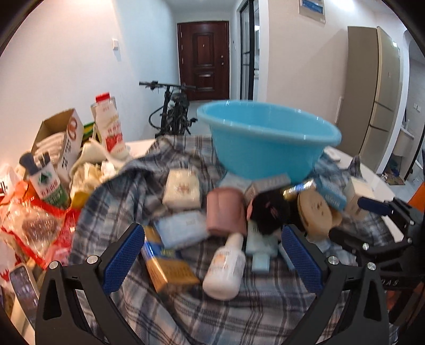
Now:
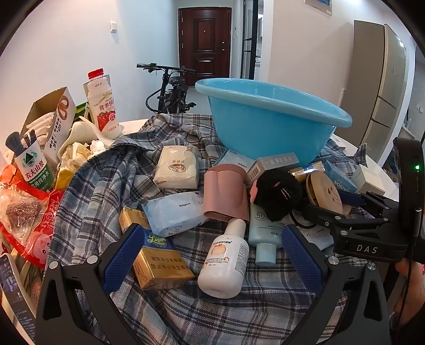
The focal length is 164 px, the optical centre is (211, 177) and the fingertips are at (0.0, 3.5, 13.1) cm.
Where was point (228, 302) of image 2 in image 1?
[228, 303]
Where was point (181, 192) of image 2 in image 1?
[187, 211]
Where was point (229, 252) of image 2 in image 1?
[228, 261]
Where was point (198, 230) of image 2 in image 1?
[203, 244]
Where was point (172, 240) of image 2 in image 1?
[181, 252]
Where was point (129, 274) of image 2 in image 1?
[145, 280]
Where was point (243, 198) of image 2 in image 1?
[241, 216]
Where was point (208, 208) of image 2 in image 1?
[210, 225]
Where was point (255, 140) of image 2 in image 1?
[251, 163]
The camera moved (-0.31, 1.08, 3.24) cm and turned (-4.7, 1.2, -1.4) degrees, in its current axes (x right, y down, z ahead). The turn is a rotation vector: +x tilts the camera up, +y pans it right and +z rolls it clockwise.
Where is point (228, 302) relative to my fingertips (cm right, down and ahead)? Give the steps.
Match in image 1: (228, 303)
Lens distortion: too large to triangulate
Depth ≈ 12.8 cm
Right of the camera ≈ 1.6 cm
Down from the camera ≈ 12.5 cm
From the fingertips = (right, down, depth) − fingertips = (1.6, 12.5, 12.8) − (0.0, 3.5, 13.1) = (1.6, 9.0, -0.3) cm
Between the fingers? no
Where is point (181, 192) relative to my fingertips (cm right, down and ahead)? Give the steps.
Match in image 1: (187, 211)
Lens distortion: small
Without the rotation = (187, 211) rotated by (4.7, -1.2, 1.4) degrees = (183, 197)
Disparity in y = 197 − 192 = 5 px, too small to triangulate
Depth ≈ 20.9 cm
Right of the camera = (x − centre x) × depth ÷ focal length = (181 − 211) × 20.9 ÷ 164 = -3.8 cm
Down from the camera = (y − centre y) × depth ÷ focal length = (192 − 177) × 20.9 ÷ 164 = 1.9 cm
From the fingertips = (right, down, depth) − fingertips = (-3.8, 1.9, 20.9) − (0.0, 3.5, 13.1) = (-3.8, -1.6, 7.8) cm
Between the fingers? no
